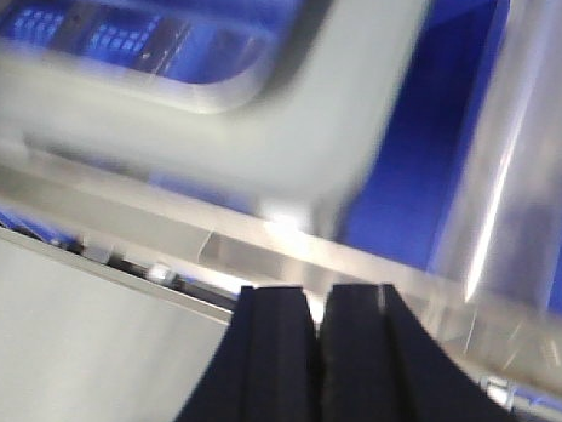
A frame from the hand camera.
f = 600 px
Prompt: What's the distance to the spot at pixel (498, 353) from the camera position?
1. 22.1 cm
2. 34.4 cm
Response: 1

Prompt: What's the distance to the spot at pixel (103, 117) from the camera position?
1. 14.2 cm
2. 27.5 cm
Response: 2

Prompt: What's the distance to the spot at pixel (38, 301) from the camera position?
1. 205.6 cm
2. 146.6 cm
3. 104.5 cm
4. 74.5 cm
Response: 3

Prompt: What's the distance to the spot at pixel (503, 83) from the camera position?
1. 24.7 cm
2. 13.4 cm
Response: 1

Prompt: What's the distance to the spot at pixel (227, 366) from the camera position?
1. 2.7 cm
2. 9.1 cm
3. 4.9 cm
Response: 2

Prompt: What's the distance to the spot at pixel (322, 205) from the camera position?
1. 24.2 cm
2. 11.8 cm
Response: 1

